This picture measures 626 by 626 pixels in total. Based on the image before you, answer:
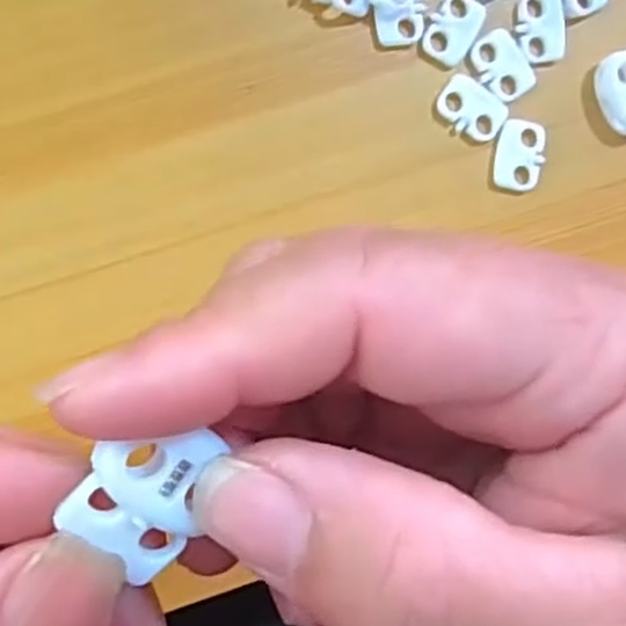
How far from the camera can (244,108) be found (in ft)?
0.68

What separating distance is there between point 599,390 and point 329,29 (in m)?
0.14

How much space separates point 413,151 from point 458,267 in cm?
12.6

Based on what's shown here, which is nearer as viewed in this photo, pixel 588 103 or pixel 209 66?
pixel 209 66

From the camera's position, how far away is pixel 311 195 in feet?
0.70

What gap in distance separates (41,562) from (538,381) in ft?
0.22

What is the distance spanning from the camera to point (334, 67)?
0.21 meters

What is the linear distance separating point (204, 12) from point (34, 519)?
145 millimetres

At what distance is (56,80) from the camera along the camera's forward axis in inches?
7.74

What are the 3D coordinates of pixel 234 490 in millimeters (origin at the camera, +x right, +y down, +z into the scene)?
(-10, 23, 107)

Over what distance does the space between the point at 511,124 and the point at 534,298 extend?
0.437 feet

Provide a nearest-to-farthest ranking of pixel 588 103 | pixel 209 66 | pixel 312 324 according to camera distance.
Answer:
pixel 312 324 → pixel 209 66 → pixel 588 103

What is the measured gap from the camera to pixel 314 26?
210 mm

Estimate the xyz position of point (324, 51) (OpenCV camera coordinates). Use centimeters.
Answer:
(0.3, -6.8, 21.2)

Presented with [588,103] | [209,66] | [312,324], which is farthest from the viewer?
[588,103]

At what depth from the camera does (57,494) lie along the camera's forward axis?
10.5cm

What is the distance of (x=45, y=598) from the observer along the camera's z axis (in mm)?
105

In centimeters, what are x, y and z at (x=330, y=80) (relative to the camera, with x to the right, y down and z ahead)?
(0.4, -6.1, 21.3)

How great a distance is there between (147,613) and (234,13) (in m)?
0.15

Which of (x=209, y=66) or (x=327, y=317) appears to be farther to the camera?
(x=209, y=66)

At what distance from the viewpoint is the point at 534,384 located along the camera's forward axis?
10.2 centimetres

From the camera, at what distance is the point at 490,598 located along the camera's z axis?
98 millimetres
